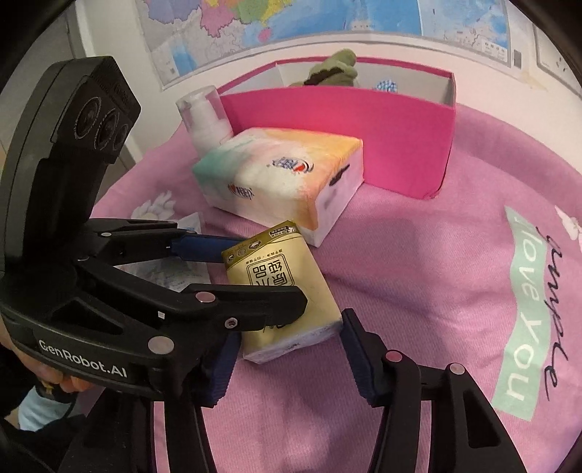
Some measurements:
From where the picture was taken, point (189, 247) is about 136 mm away.
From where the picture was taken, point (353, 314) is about 105 mm away.
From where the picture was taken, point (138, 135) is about 898 mm away.
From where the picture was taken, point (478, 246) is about 129 mm away.
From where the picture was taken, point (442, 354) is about 99 mm away.
